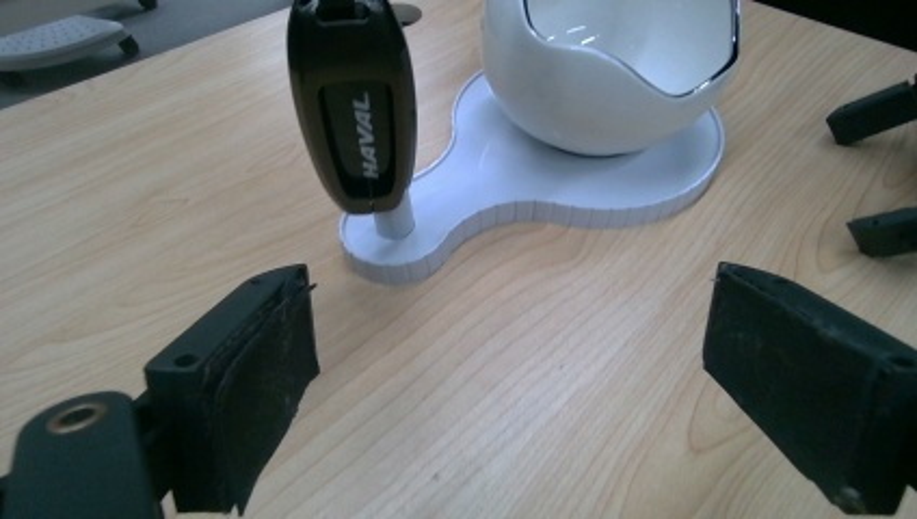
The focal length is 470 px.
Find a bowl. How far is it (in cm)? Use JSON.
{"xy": [608, 70], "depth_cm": 20.1}
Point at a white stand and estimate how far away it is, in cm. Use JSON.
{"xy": [500, 180], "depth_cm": 26.2}
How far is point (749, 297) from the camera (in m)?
0.084
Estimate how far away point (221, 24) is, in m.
1.677
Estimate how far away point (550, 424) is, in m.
0.191
